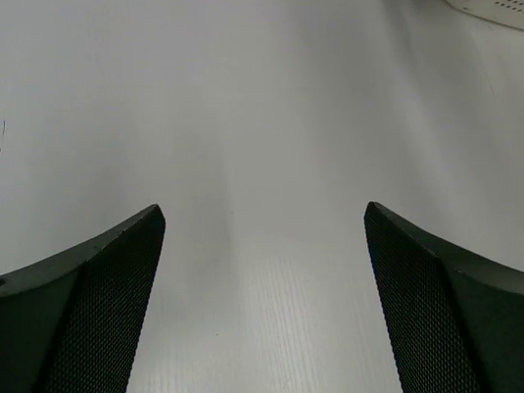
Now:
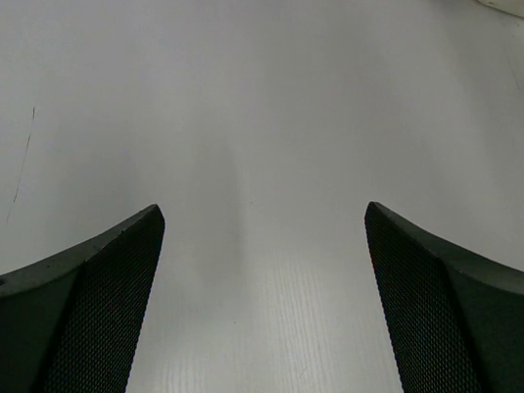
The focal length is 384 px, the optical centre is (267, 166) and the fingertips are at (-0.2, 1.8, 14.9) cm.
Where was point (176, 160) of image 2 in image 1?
[161, 163]
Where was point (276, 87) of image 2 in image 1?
[261, 89]
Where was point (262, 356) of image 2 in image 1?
[246, 367]
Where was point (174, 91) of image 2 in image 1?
[157, 94]
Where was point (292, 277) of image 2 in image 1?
[276, 284]
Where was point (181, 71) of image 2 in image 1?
[164, 73]
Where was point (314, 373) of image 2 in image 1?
[298, 383]
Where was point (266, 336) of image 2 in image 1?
[250, 347]
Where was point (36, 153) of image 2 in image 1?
[9, 161]
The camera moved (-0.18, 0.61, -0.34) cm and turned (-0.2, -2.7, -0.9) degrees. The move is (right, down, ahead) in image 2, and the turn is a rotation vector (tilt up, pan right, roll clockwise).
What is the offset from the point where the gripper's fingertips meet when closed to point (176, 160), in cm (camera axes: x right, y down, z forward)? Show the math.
Same point in image 1: (161, 163)
Lens distortion: small
Without the rotation = (161, 163) rotated by (0.2, 2.7, 0.9) degrees = (180, 160)
Shift in x = 180 − 176 = 4 px, too small to triangulate
Depth by eye ≈ 34.4 cm
Right of the camera = (x − centre x) × depth / focal length = (176 − 267) × 34.4 / 384 = -8.2 cm
Down from the camera = (y − centre y) × depth / focal length = (160 − 166) × 34.4 / 384 = -0.5 cm
Offset = (right, down, depth) − fingertips = (-8.2, -0.5, 34.4) − (-0.2, 1.8, 14.9) = (-8.0, -2.3, 19.5) cm
Between the fingers? no
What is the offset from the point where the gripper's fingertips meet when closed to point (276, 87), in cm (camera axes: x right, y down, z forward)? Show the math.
Same point in image 1: (261, 89)
Lens distortion: small
Without the rotation = (261, 89) rotated by (0.2, 2.7, 0.9) degrees = (280, 88)
Shift in x = 280 − 276 = 4 px, too small to triangulate
Depth by eye ≈ 39.6 cm
Right of the camera = (x − centre x) × depth / focal length = (276 − 267) × 39.6 / 384 = 0.9 cm
Down from the camera = (y − centre y) × depth / focal length = (87 − 166) × 39.6 / 384 = -8.1 cm
Offset = (right, down, depth) − fingertips = (0.9, -8.1, 39.6) − (-0.2, 1.8, 14.9) = (1.1, -9.9, 24.7) cm
Between the fingers? no
